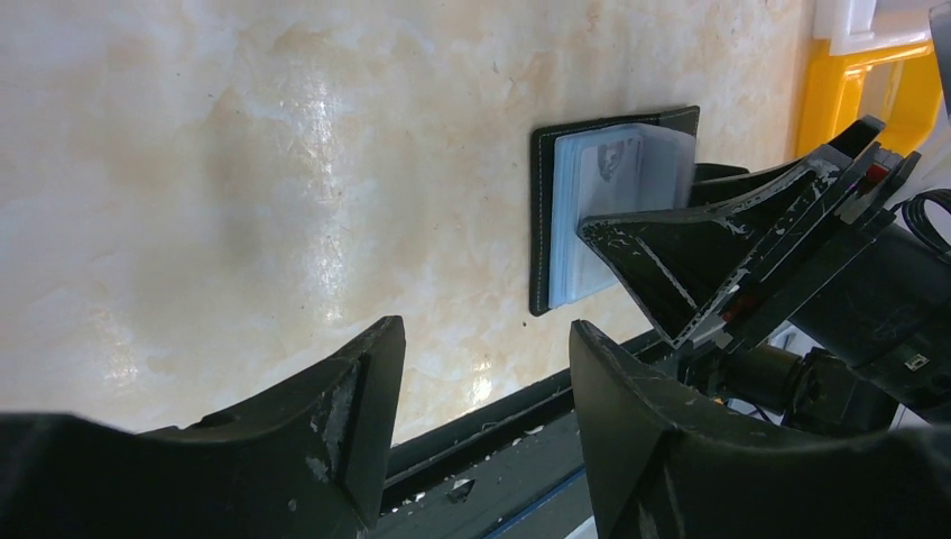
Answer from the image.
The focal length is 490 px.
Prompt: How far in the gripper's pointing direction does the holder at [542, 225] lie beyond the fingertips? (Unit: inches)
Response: 3.9 in

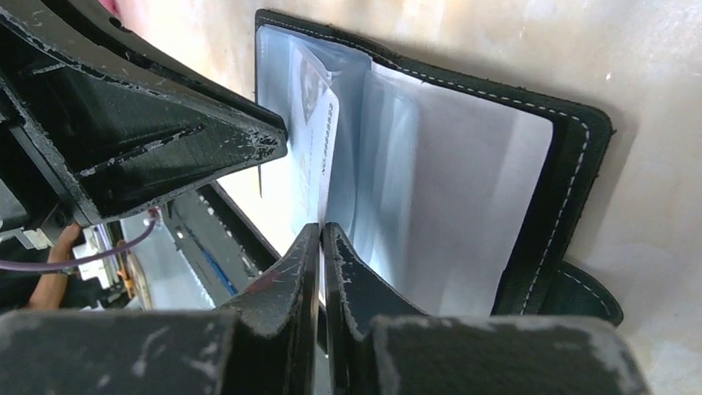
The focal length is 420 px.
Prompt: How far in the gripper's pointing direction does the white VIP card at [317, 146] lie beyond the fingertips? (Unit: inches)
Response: 1.0 in

